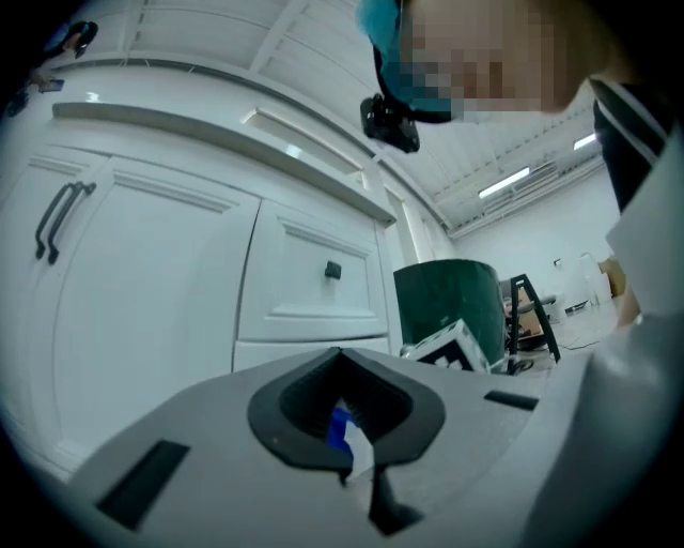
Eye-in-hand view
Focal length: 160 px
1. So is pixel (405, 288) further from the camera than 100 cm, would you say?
No
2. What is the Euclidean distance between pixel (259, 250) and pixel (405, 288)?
65.1 cm
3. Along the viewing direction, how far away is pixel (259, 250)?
21.7 cm
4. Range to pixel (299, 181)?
31.4 cm
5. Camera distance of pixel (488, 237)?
314.5 cm
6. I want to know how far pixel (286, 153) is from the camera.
26.3 cm
